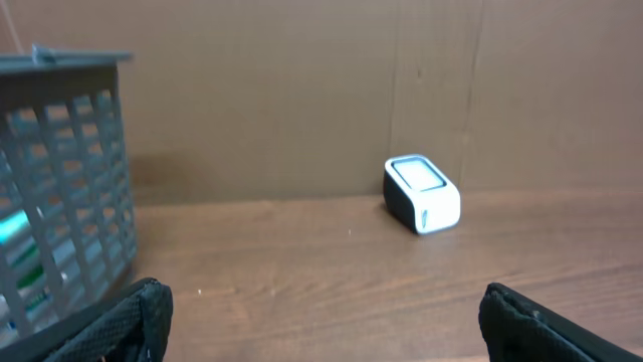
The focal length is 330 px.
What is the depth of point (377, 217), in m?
0.573
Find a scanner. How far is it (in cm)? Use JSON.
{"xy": [422, 194], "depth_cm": 50.8}
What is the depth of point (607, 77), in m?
0.593
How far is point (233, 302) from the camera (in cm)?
39.1
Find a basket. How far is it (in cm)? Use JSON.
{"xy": [60, 191], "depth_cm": 27.2}
